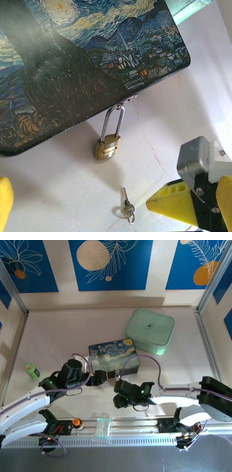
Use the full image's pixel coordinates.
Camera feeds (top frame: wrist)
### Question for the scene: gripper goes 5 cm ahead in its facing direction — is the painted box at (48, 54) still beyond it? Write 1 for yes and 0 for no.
1

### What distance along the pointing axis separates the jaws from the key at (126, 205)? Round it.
Around 11 cm forward.

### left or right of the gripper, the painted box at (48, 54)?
Confirmed: left.

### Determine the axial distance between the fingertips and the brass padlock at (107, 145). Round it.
Roughly 12 cm.

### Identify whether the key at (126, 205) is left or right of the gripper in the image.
Should be right.

